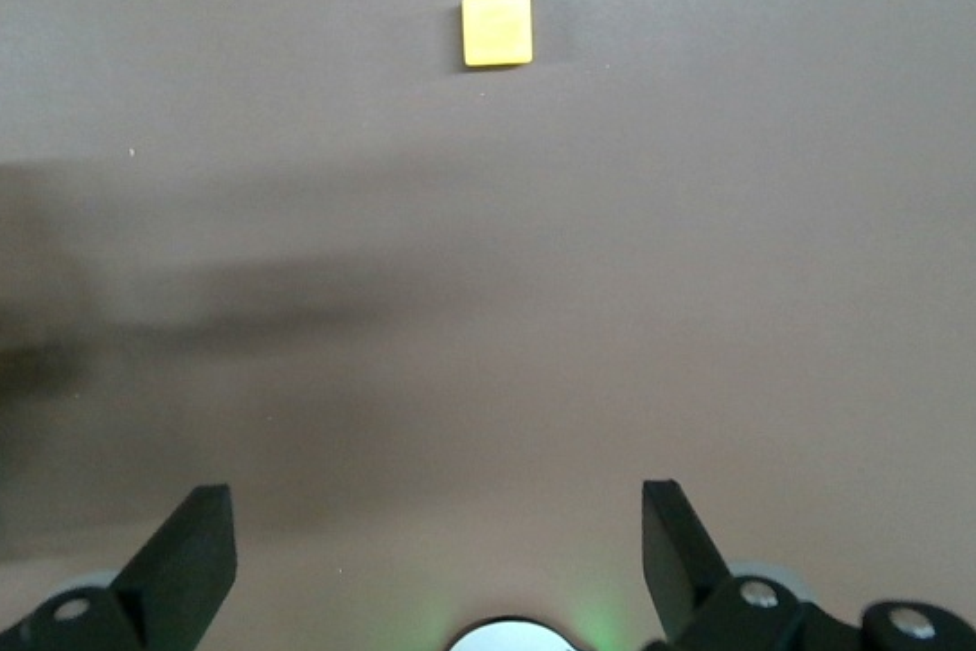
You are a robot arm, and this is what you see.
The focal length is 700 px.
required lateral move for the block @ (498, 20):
Right.
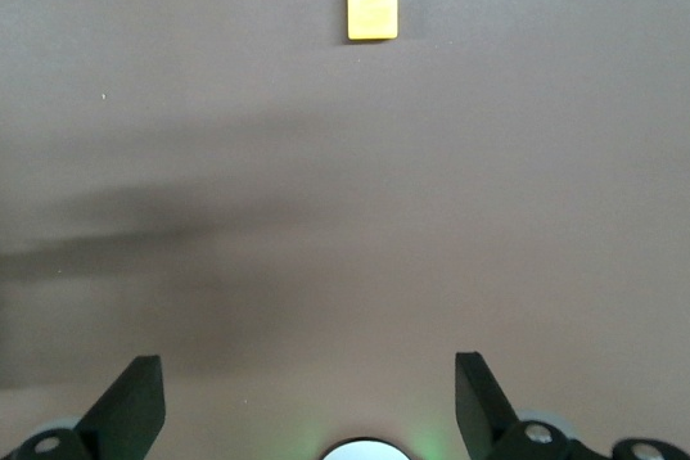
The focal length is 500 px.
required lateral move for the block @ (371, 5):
Right.
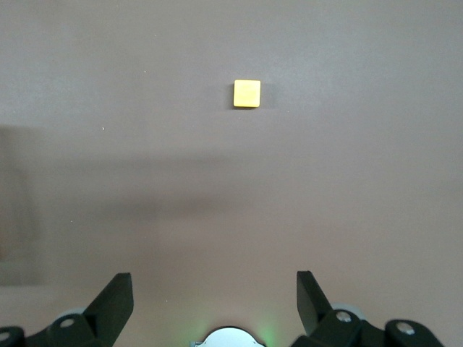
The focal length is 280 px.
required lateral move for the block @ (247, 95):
Right.
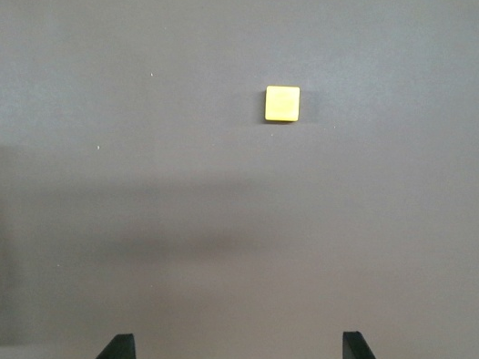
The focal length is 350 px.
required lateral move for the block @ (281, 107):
Right.
